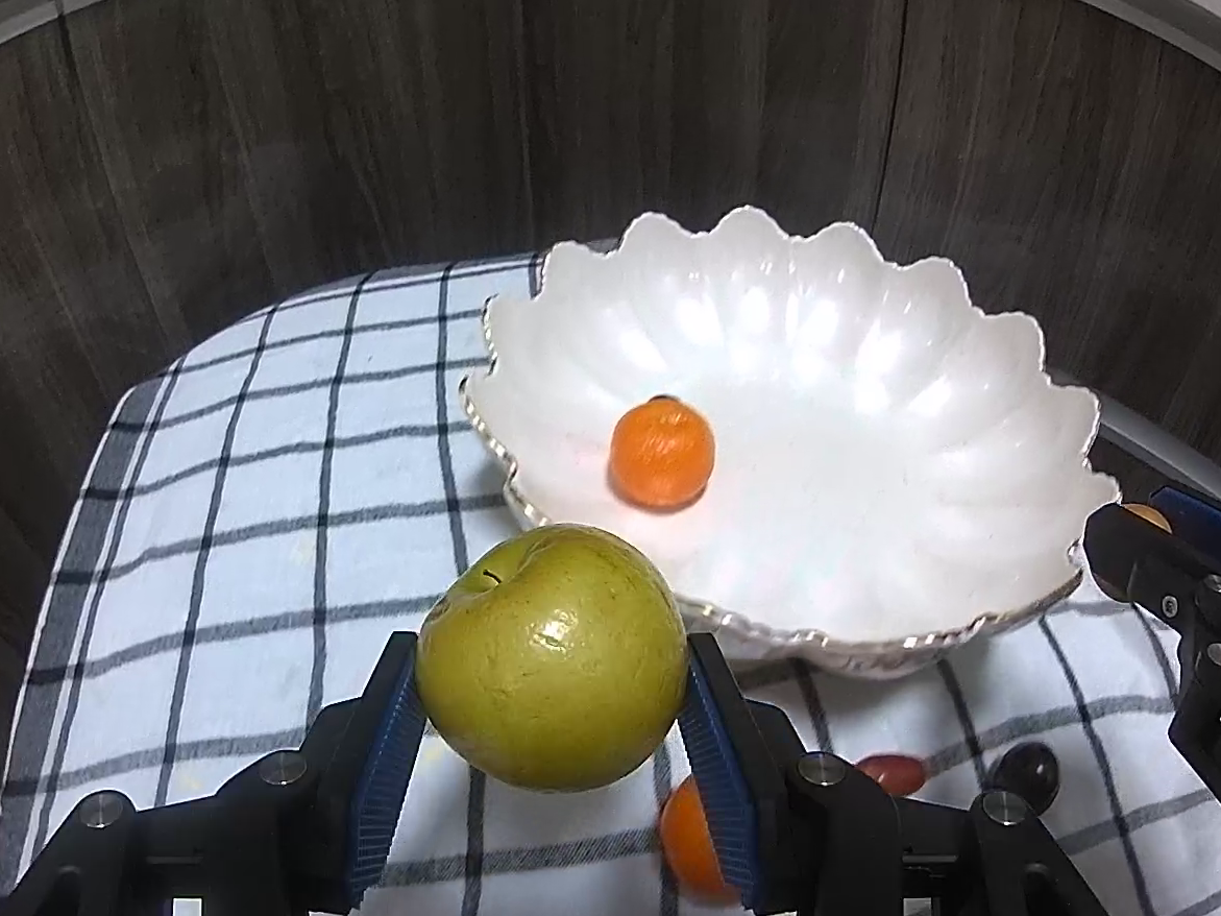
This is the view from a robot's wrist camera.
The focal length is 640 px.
To pick up the green apple located at (x=555, y=652), how wide is it across, in cm? Answer: About 4.4 cm
The checked cloth located at (x=276, y=506) or the green apple located at (x=555, y=652): which one is farther away from the camera? Answer: The checked cloth
